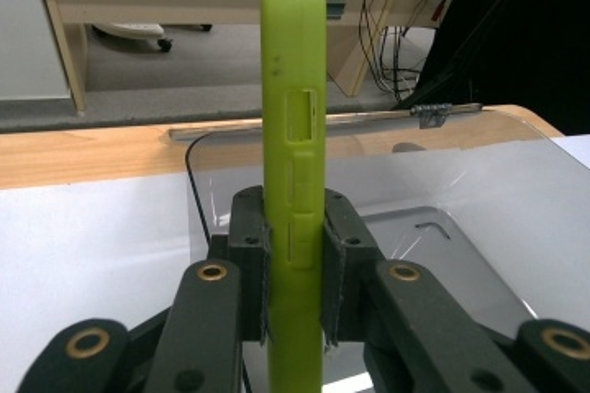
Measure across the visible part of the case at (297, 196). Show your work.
Physical span ≈ 1.5 cm
Endpoints: (264, 196), (323, 196)
Span in pixels = 323 - 264 = 59 px
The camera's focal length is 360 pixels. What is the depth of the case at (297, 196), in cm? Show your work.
Depth = focal length · physical span / span in pixels = 360 · 1.5 / 59 = 9.2 cm
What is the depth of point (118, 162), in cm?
32.9
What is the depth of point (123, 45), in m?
1.746
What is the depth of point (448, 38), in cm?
128.4
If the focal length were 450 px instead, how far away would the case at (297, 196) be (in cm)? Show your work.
Depth = focal length · physical span / span in pixels = 450 · 1.5 / 59 = 11.4 cm
